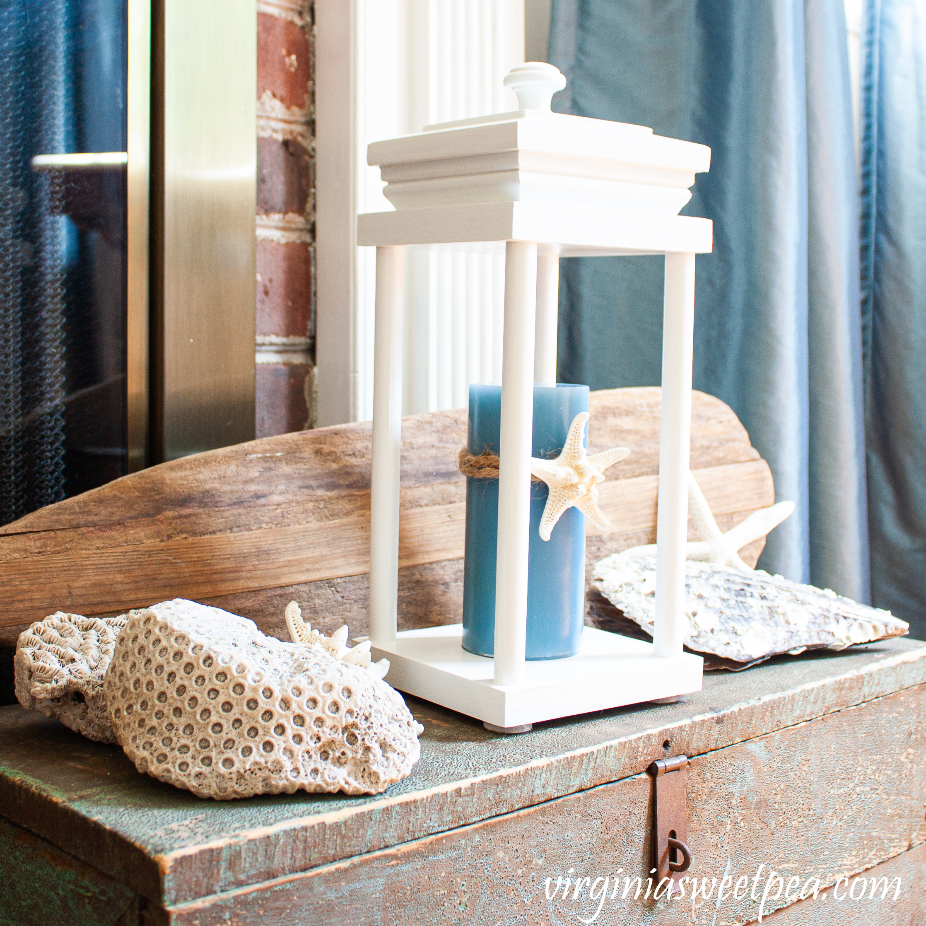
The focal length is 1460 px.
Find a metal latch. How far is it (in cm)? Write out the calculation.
Position in the image: (670, 818)
Edges: (670, 759), (670, 893)
Apparent size = 893 - 759 = 134 px
True size: about 9.2 cm
Depth = focal length * true size / apparent size = 1460 * 9.2 / 134 = 100.2 cm
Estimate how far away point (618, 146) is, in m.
0.98
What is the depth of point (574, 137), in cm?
95.8
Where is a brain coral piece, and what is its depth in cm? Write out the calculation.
Position in the image: (249, 709)
Edges: (107, 673), (418, 754)
Apparent size = sqrt((418 - 107)^2 + (754 - 673)^2) = 321 px
True size: about 19.6 cm
Depth = focal length * true size / apparent size = 1460 * 19.6 / 321 = 89.1 cm
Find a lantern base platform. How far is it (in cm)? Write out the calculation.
Position in the image: (542, 683)
Edges: (375, 657), (700, 680)
Apparent size = sqrt((700 - 375)^2 + (680 - 657)^2) = 326 px
True size: about 23.1 cm
Depth = focal length * true size / apparent size = 1460 * 23.1 / 326 = 103.5 cm
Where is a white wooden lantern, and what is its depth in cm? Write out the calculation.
Position in the image: (534, 224)
Edges: (529, 724), (534, 62)
Apparent size = sqrt((534 - 529)^2 + (724 - 62)^2) = 662 px
True size: about 45.7 cm
Depth = focal length * true size / apparent size = 1460 * 45.7 / 662 = 100.8 cm
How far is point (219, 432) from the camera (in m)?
1.31
